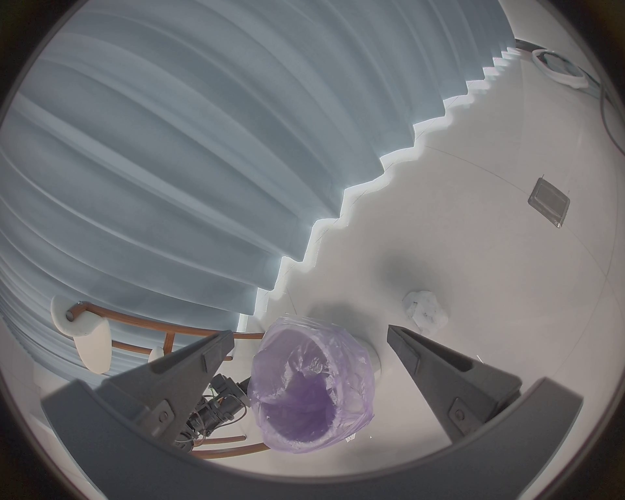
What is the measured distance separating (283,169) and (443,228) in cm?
47.6

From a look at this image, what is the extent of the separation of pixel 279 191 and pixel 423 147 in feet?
1.872

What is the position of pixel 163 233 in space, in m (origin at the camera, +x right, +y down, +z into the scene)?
(-0.468, -0.051, 0.422)

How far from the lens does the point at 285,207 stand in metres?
0.598

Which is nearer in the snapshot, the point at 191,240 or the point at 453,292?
the point at 453,292

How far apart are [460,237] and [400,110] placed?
443 millimetres

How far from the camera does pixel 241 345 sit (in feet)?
2.471

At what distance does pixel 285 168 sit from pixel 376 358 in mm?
570

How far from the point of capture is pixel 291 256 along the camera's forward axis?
652 millimetres

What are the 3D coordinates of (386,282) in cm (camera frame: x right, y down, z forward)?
(20.9, 9.0, 44.2)

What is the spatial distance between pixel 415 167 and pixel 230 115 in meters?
0.594

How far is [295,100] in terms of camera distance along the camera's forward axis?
13.38 inches

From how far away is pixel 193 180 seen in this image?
0.369 metres

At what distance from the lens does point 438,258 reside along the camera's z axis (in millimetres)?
370

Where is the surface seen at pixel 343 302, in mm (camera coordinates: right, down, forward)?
(99, 163, 504)

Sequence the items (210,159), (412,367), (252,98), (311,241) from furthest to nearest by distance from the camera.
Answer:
(311,241) → (210,159) → (252,98) → (412,367)

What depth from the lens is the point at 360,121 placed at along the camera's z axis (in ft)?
1.421

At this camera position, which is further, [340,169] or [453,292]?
[340,169]

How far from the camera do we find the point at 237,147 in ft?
1.237

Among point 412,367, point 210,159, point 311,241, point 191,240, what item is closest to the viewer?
point 412,367

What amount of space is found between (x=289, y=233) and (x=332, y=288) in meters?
0.256

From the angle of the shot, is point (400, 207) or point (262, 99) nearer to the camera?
point (262, 99)

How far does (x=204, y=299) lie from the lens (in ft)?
1.956
